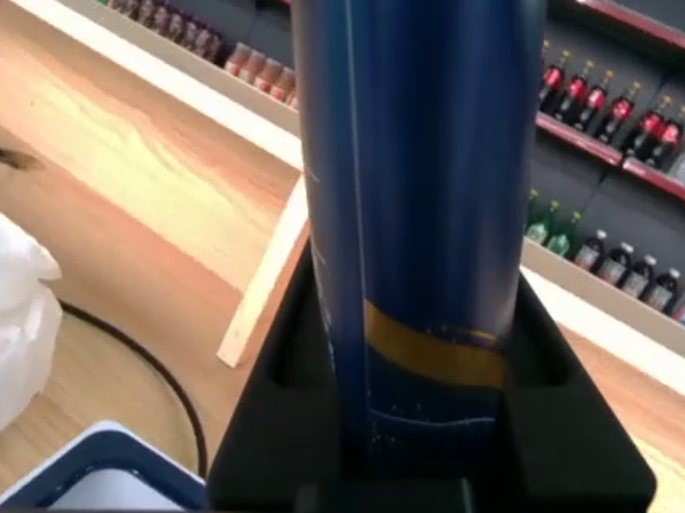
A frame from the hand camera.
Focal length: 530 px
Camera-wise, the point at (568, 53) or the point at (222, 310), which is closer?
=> The point at (222, 310)
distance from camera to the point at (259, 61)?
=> Approximately 2.03 m
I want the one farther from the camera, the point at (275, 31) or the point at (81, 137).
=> The point at (275, 31)
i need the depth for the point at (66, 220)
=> Approximately 0.46 m
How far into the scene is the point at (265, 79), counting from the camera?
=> Approximately 2.02 m
